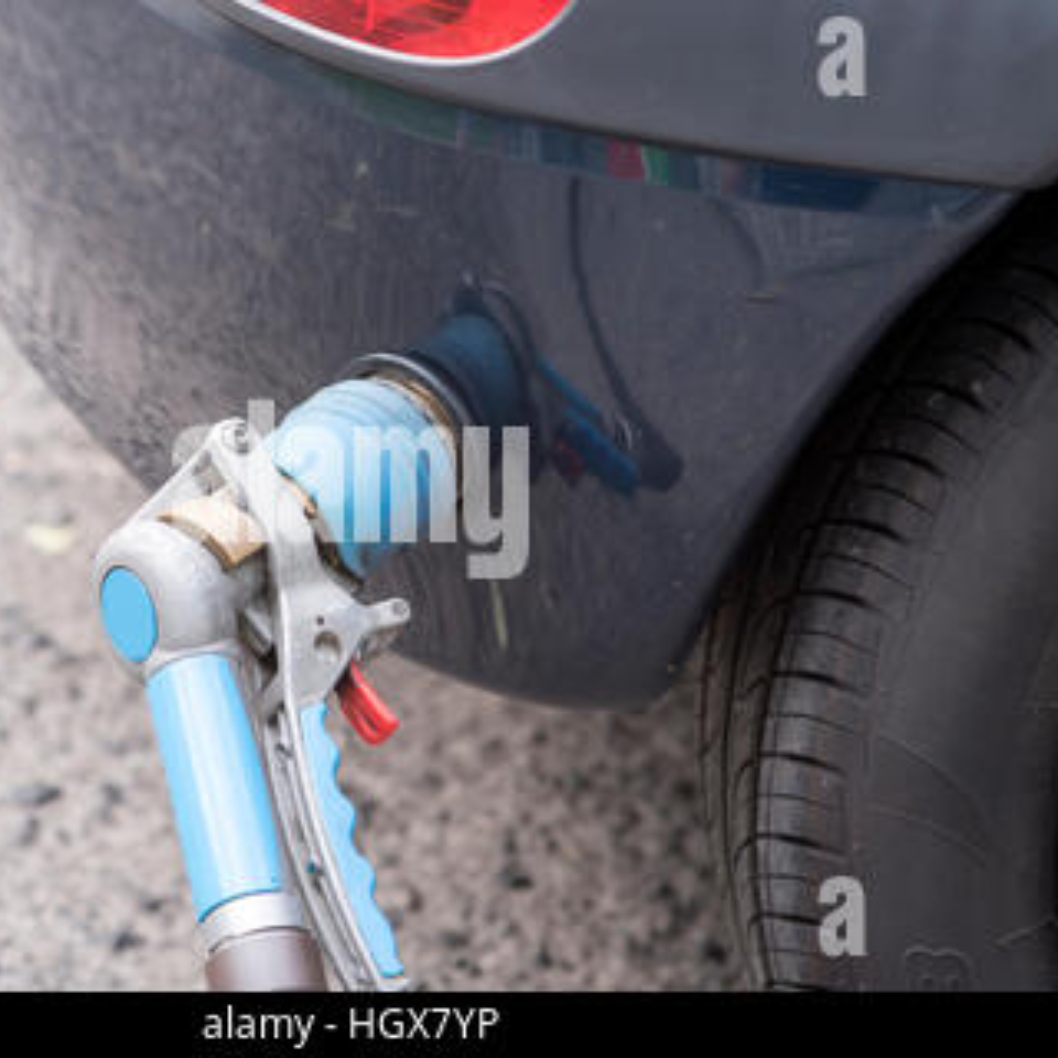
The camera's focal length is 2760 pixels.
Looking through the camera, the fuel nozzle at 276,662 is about 120 cm away.
